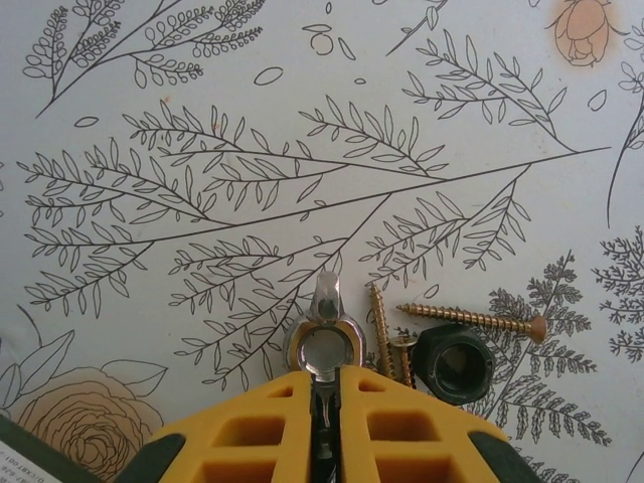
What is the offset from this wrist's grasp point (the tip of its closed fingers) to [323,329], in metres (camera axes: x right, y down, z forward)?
(0.000, -0.013, 0.006)

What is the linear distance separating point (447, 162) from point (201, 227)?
2.65 inches

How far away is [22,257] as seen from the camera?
98 millimetres

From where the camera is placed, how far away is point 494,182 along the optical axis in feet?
0.354

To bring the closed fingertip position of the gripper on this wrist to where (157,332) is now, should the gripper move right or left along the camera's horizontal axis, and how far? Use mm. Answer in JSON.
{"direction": "left", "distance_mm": 43}

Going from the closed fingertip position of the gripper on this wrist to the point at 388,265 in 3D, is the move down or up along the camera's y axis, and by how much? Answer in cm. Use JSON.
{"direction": "up", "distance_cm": 2.9}

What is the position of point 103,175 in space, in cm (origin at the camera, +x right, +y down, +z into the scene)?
(-5.4, -1.7, 10.0)

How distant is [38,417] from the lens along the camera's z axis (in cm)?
9.8

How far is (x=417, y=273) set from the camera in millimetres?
106

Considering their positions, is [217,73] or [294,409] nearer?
[294,409]

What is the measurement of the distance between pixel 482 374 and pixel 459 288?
2.3 cm

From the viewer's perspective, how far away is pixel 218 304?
10.2 cm

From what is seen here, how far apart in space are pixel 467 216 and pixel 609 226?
0.137 ft

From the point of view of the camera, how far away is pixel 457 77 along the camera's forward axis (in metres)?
0.107

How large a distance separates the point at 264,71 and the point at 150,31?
30mm

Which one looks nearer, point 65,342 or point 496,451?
point 496,451

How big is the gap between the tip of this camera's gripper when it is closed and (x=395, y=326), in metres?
0.025

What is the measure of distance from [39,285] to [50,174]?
0.028 meters

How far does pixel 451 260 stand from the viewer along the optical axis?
0.107 m

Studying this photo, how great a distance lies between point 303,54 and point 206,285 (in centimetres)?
6.5

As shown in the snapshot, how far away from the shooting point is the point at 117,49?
100 mm

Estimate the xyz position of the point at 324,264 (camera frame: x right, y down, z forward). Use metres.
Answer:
(0.002, 0.006, 0.104)

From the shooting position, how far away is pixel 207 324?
0.102m

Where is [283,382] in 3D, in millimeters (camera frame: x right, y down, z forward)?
(-7, 30, 83)

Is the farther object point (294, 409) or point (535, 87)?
point (535, 87)
